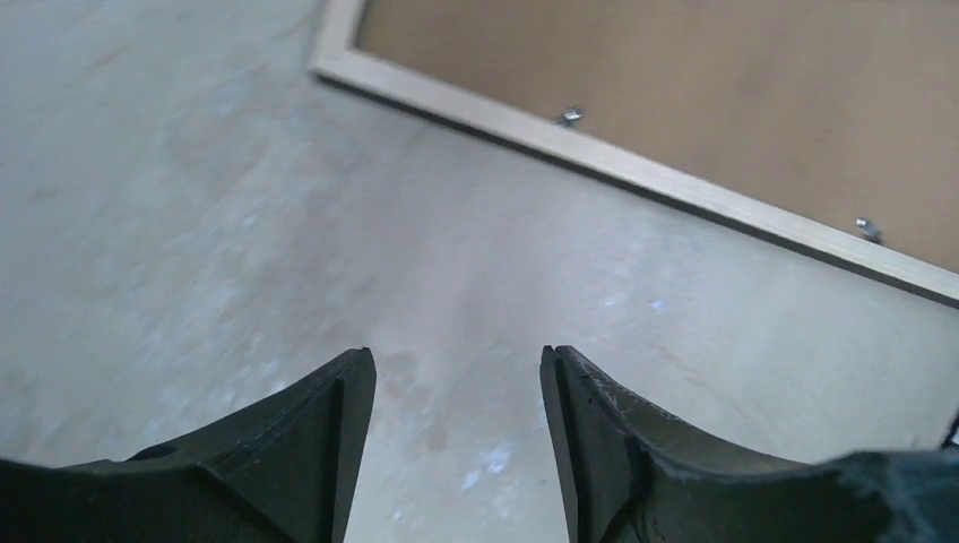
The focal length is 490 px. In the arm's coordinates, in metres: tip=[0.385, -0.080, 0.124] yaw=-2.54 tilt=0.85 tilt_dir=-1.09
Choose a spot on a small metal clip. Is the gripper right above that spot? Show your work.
Small metal clip: pixel (570, 115)
Spot straight below the gripper: (441, 325)
Offset right in the picture: about 0.067 m
Offset up in the picture: about 0.112 m
Picture right, in the arm's axes = (cos(yaw), sin(yaw)) = (cos(-2.54), sin(-2.54)) = (-0.824, -0.566)
Picture up, in the arm's axes = (-sin(yaw), cos(yaw)) = (0.566, -0.824)
Move = offset right * picture right + offset up * picture up = 0.067 * (-0.824, -0.566) + 0.112 * (0.566, -0.824) = (0.008, -0.130) m
Goal = tip + move = (0.385, -0.080) + (0.008, -0.130) = (0.393, -0.210) m
Length of the move = sqrt(0.008^2 + (-0.130)^2) = 0.130 m
Lined up (within 0.02 m)? 0.130 >= 0.02, so no
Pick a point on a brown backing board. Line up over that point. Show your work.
Brown backing board: pixel (787, 96)
Spot straight below the gripper: (441, 325)
Offset right in the picture: about 0.199 m
Offset up in the picture: about 0.133 m
Picture right, in the arm's axes = (cos(yaw), sin(yaw)) = (cos(-2.54), sin(-2.54)) = (-0.824, -0.566)
Picture up, in the arm's axes = (-sin(yaw), cos(yaw)) = (0.566, -0.824)
Move = offset right * picture right + offset up * picture up = 0.199 * (-0.824, -0.566) + 0.133 * (0.566, -0.824) = (-0.089, -0.222) m
Goal = tip + move = (0.385, -0.080) + (-0.089, -0.222) = (0.296, -0.302) m
Length of the move = sqrt((-0.089)^2 + (-0.222)^2) = 0.239 m
Lined up before the move (within 0.02 m)? 0.239 >= 0.02, so no
